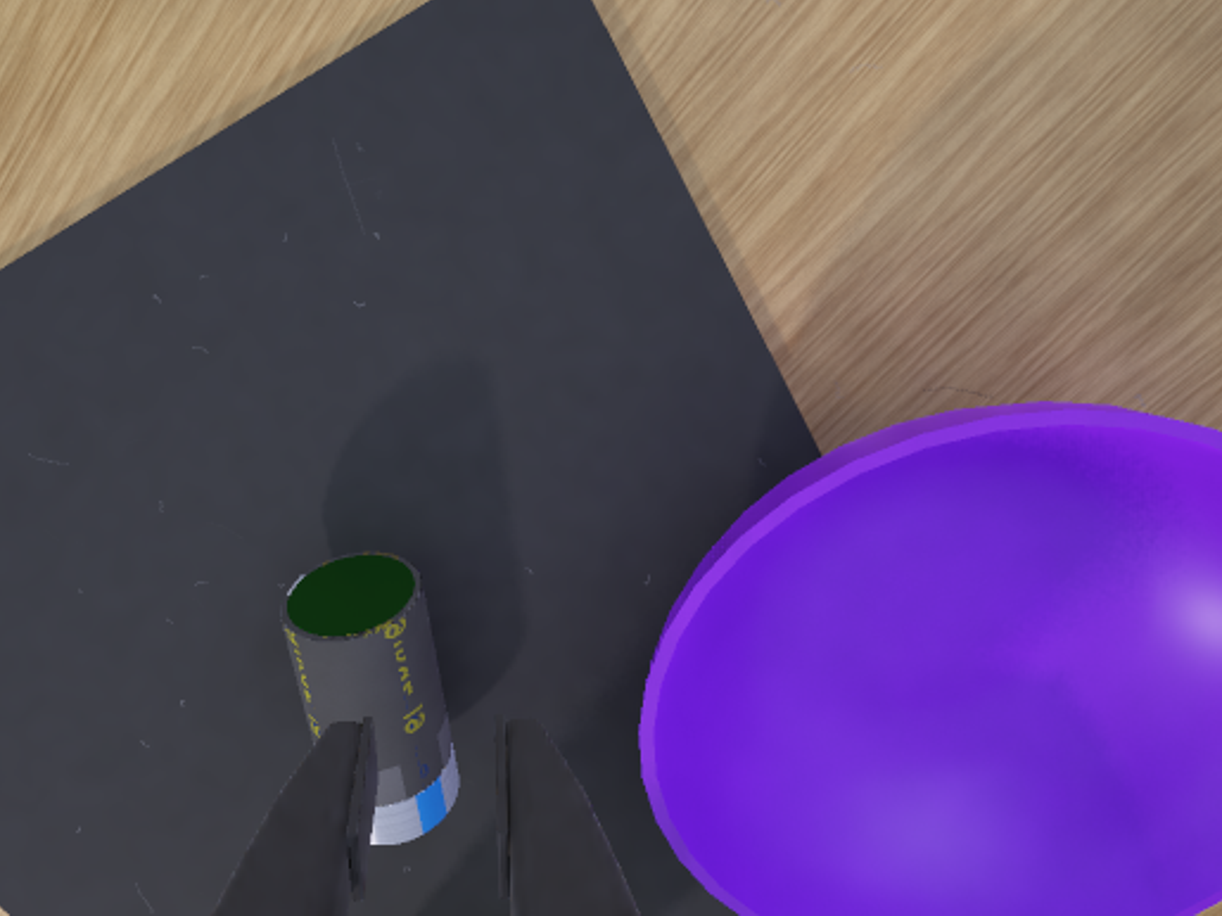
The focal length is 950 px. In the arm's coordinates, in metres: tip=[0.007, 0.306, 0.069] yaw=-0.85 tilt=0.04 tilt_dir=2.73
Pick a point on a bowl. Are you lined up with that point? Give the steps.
Bowl: at (1016, 672)
Going straight down, the gripper lands at: (460, 496)
Error right in the image ≈ 0.136 m
Error up in the image ≈ -0.048 m
Image right, in the arm's axes = (cos(yaw), sin(yaw)) = (cos(-0.85), sin(-0.85)) = (0.660, -0.751)
Image up, in the arm's axes = (-sin(yaw), cos(yaw)) = (0.751, 0.660)
Move = error right × image right + error up × image up = 0.136 × (0.660, -0.751) + (-0.048) × (0.751, 0.660) = (0.054, -0.134) m
Target = tip + move = (0.007, 0.306) + (0.054, -0.134) = (0.061, 0.172) m
Length of the move = √(0.054² + (-0.134)²) = 0.144 m
Lined up (within 0.02 m)? 0.144 ≥ 0.02, so no
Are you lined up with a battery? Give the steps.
Battery: at (380, 675)
Going straight down, the gripper lands at: (460, 496)
Error right in the image ≈ -0.017 m
Error up in the image ≈ -0.027 m
Image right, in the arm's axes = (cos(yaw), sin(yaw)) = (cos(-0.85), sin(-0.85)) = (0.660, -0.751)
Image up, in the arm's axes = (-sin(yaw), cos(yaw)) = (0.751, 0.660)
Move = error right × image right + error up × image up = -0.017 × (0.660, -0.751) + (-0.027) × (0.751, 0.660) = (-0.031, -0.005) m
Target = tip + move = (0.007, 0.306) + (-0.031, -0.005) = (-0.024, 0.301) m
Length of the move = √((-0.031)² + (-0.005)²) = 0.031 m
Lined up (within 0.02 m)? 0.031 ≥ 0.02, so no
